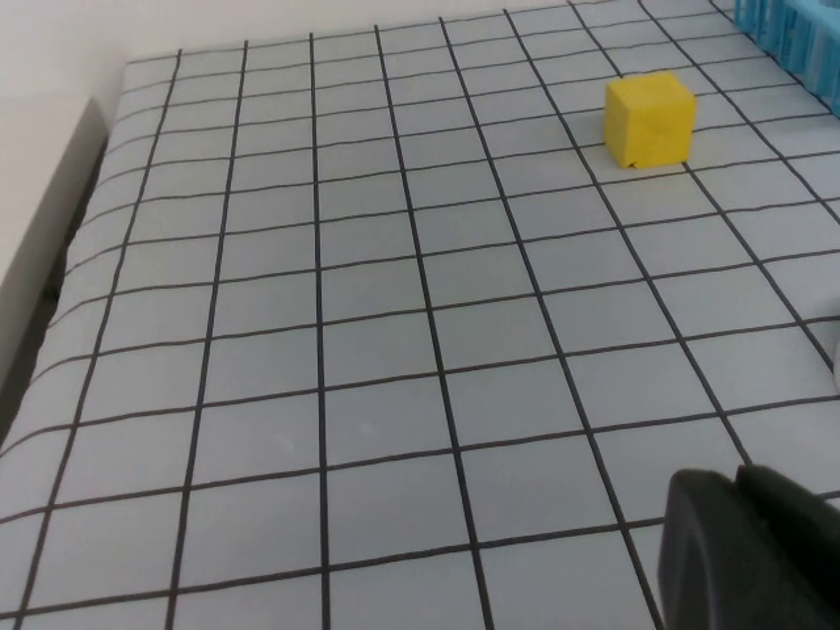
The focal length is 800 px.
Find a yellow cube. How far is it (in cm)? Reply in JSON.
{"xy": [650, 118], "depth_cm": 43.0}
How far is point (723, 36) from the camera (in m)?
0.59
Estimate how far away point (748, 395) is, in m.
0.31
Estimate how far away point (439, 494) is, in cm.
28.7
